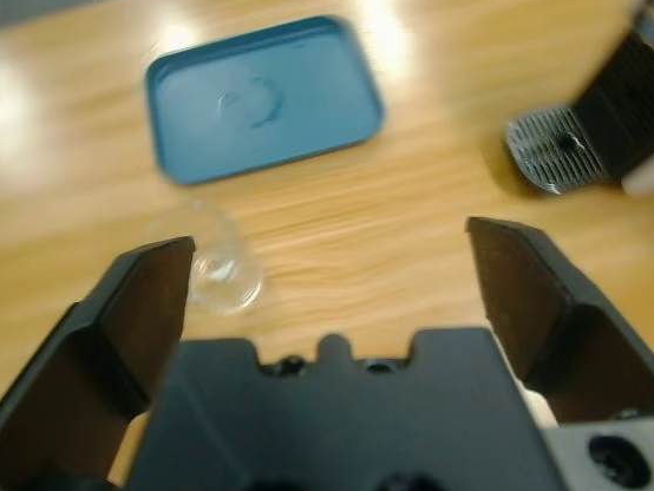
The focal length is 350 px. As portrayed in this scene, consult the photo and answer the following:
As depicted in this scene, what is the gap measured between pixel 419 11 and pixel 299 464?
0.494 metres

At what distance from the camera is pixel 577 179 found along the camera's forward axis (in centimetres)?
31.2

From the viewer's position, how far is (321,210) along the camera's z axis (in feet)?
1.127

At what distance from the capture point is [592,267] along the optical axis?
0.312 metres

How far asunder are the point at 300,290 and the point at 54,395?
256 mm

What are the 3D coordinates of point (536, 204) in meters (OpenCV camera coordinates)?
(0.199, -0.038, 0.334)

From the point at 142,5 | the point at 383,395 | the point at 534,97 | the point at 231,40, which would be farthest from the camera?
the point at 142,5

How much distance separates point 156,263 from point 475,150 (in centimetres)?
34.0

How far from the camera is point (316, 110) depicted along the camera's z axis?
14.93 inches

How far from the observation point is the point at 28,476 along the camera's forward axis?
55 millimetres

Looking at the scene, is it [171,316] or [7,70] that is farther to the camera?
[7,70]

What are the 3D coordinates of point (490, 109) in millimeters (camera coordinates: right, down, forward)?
(170, -141, 371)

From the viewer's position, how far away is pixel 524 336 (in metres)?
0.085

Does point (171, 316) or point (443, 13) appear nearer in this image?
point (171, 316)

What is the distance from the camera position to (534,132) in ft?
1.080

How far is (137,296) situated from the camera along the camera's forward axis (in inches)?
3.40

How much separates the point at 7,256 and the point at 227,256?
0.726ft
